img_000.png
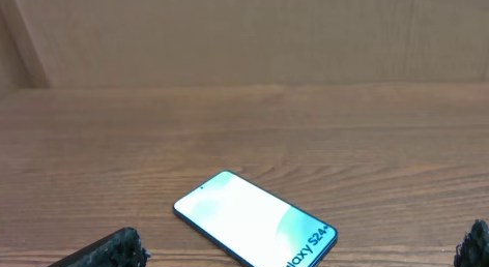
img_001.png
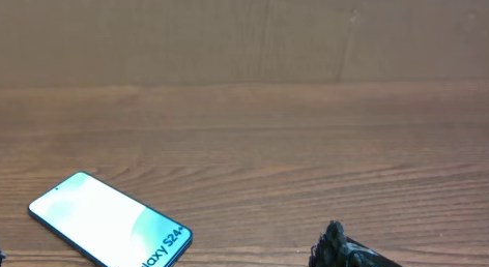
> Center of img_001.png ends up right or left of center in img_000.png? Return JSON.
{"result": "right"}
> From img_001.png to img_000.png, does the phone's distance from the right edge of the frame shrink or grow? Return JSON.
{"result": "shrink"}
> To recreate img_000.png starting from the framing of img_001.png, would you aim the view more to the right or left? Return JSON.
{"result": "left"}
